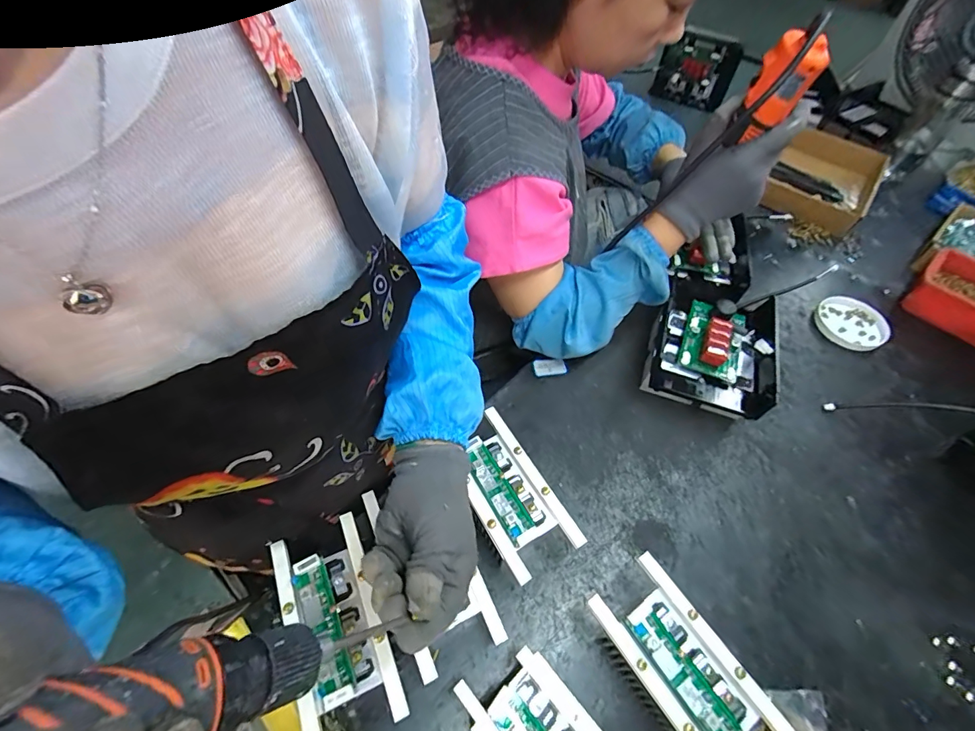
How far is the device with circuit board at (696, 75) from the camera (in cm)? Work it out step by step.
Endpoints: (709, 33), (684, 106)
True size ≈ 19.3 cm
Size in pixels = √((709 - 684)² + (106 - 33)²) = 77 px
Focal length ≈ 440 px
Distance = focal length × true size / size in pixels = 440 × 19.3 / 77 = 110.3 cm
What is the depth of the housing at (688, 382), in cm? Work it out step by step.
Endpoints: (645, 359), (779, 358)
True size ≈ 18.7 cm
Size in pixels = √((779 - 645)² + (359 - 358)²) = 134 px
Distance = focal length × true size / size in pixels = 440 × 18.7 / 134 = 61.4 cm
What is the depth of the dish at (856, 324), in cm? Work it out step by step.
Endpoints: (815, 306), (887, 342)
True size ≈ 12.8 cm
Size in pixels = √((887 - 815)² + (342 - 306)²) = 80 px
Distance = focal length × true size / size in pixels = 440 × 12.8 / 80 = 70.4 cm
